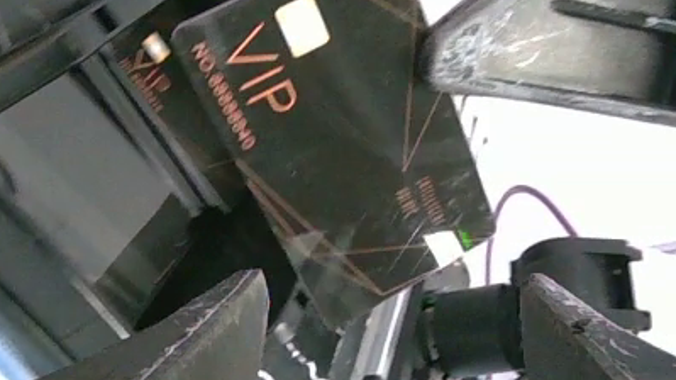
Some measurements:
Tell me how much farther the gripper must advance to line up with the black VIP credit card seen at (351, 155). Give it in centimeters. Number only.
3.0
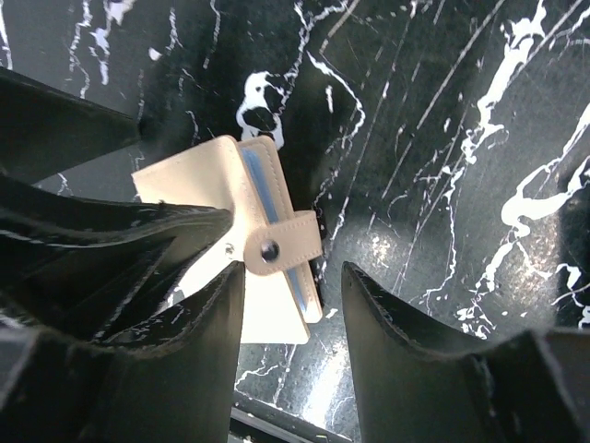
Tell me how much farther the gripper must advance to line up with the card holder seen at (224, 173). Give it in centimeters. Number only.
3.6
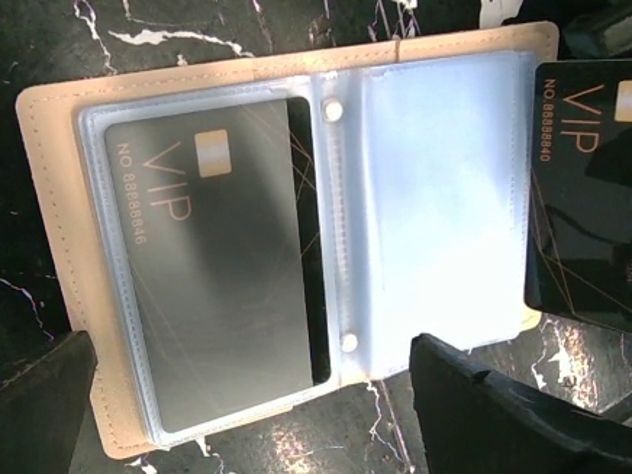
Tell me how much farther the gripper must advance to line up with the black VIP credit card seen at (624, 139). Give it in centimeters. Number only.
4.5
